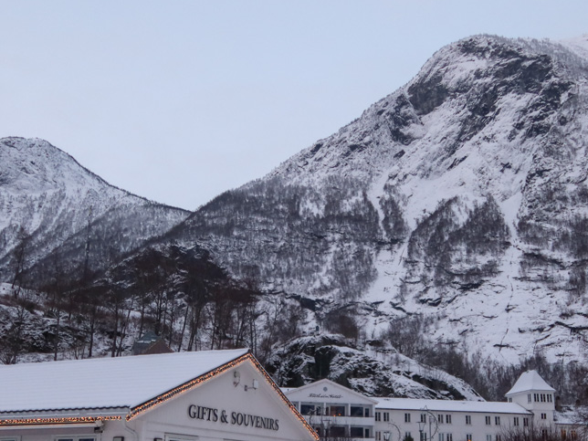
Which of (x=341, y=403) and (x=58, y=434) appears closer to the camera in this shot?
(x=58, y=434)

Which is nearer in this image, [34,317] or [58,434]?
[58,434]

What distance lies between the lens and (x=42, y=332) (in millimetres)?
70893

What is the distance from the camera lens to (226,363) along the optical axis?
18959 millimetres

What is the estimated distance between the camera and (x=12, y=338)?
66.9m

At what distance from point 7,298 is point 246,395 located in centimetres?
6367

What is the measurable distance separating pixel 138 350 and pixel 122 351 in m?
47.8

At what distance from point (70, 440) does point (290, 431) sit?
25.0 ft

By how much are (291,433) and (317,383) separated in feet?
173

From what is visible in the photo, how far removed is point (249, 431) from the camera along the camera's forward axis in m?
19.9

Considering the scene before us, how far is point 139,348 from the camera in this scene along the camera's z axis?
104 ft

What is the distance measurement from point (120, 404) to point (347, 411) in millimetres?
60929

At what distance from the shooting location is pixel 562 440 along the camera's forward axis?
1039 inches

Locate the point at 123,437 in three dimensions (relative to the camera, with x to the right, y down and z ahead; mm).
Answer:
(-3843, 4930, 15953)

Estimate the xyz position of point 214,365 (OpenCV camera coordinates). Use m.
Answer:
(-2.07, 3.81, 18.43)

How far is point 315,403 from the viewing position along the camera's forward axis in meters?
73.1

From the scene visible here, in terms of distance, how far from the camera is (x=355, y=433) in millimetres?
72889

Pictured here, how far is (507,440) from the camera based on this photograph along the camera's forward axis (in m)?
29.2

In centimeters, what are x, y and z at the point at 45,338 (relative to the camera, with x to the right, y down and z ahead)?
(-2442, 1170, 7064)

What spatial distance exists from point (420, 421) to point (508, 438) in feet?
166
